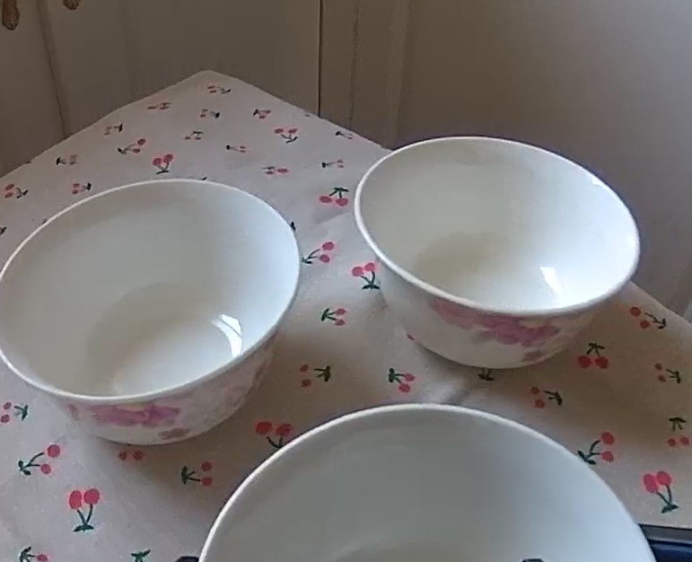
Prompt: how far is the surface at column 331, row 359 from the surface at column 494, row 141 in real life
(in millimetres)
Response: 122 mm

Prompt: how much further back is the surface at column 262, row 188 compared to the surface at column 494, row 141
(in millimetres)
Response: 58 mm

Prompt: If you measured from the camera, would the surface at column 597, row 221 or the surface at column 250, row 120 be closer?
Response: the surface at column 597, row 221

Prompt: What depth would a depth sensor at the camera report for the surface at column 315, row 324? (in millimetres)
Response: 275 mm

